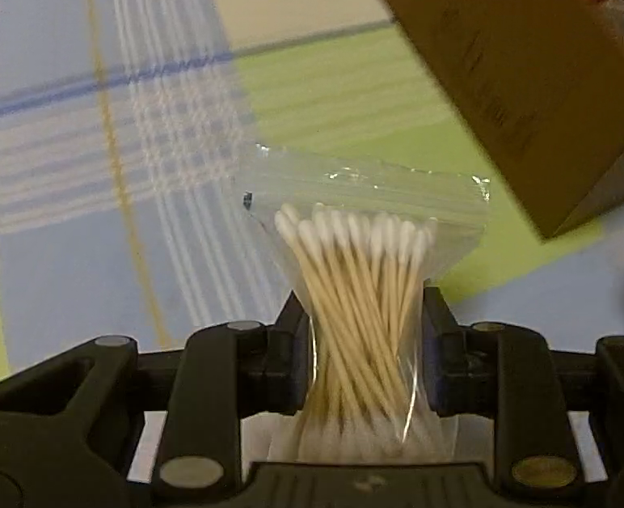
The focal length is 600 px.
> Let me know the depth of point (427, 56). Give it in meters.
0.322 meters.
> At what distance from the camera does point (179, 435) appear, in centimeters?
7.4 centimeters.
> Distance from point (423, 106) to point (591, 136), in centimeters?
11.4 centimeters.
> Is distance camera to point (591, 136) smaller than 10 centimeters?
No.
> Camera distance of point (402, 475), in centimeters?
6.5 centimeters.
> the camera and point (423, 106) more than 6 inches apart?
Yes.
